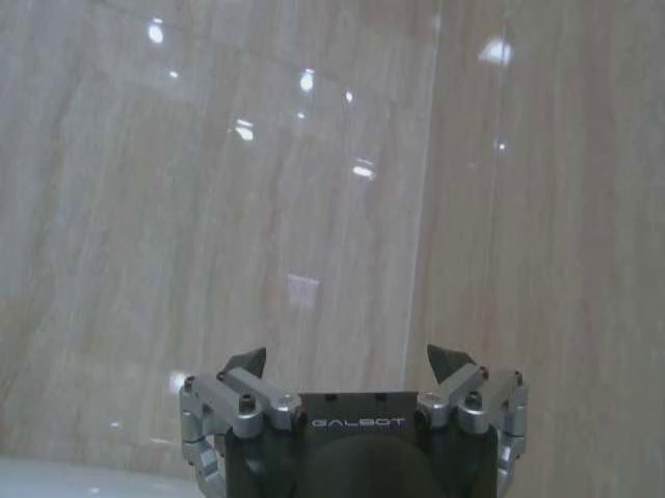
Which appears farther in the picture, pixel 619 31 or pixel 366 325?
pixel 366 325

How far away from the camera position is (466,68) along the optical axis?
0.593 m

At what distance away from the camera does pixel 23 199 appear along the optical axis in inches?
22.55

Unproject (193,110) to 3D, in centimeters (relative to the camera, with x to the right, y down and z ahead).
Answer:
(-27.9, -21.3, 65.3)

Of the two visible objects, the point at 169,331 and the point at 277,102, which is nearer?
the point at 169,331

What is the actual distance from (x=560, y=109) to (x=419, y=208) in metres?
0.342

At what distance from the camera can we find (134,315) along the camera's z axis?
22.48 inches

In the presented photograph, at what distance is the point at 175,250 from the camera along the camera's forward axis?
60.4cm

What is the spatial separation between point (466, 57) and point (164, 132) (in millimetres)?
569

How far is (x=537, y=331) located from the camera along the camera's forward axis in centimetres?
33.7

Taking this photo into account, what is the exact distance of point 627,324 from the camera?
0.251 meters

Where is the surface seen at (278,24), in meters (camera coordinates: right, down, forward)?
(-0.120, -0.363, 0.700)

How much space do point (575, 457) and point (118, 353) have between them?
2.059ft

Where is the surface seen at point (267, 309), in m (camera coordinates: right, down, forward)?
(-0.126, 0.075, 0.615)

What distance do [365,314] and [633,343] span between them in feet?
1.397

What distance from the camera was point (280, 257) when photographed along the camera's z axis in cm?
63.7

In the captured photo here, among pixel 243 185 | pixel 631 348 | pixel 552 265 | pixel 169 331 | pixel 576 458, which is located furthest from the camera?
pixel 243 185

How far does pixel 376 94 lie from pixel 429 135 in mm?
130

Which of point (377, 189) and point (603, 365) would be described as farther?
point (377, 189)

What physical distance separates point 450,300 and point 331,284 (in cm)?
21.9

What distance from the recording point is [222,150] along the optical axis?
0.652 meters

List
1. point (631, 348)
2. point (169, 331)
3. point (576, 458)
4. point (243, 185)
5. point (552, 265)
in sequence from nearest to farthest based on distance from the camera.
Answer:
point (631, 348), point (576, 458), point (552, 265), point (169, 331), point (243, 185)

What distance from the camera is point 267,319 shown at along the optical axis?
2.007 ft
